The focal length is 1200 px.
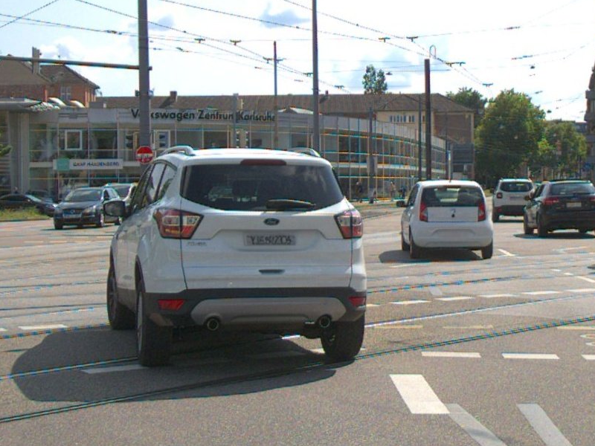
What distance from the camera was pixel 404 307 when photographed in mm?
14078

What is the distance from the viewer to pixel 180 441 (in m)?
6.98

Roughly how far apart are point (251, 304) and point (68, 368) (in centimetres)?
185

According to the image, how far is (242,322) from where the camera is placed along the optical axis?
871 cm

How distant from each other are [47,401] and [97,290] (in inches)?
357

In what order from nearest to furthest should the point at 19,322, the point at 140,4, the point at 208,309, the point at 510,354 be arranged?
the point at 208,309
the point at 510,354
the point at 19,322
the point at 140,4

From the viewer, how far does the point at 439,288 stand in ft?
53.6

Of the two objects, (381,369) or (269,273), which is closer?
(269,273)

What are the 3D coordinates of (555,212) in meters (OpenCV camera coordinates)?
(6.53, -0.26, 30.15)

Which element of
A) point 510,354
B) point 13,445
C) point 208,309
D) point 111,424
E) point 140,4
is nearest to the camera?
point 13,445

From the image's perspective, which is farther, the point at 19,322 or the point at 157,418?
the point at 19,322

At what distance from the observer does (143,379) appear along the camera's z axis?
899cm

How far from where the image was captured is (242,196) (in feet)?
28.6

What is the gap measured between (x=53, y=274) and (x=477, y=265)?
727 cm

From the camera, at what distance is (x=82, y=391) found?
333 inches

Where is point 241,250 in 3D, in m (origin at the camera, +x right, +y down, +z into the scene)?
(-0.41, 0.19, 8.74)

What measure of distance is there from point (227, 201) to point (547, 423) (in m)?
2.79

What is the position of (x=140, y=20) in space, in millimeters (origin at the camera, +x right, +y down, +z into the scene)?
(-5416, -6653, 41415)

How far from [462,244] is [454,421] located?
605 inches

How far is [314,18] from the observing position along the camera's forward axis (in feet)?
207

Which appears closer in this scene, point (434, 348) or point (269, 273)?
point (269, 273)

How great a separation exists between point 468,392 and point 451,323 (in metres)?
3.81

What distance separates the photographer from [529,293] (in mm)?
15554
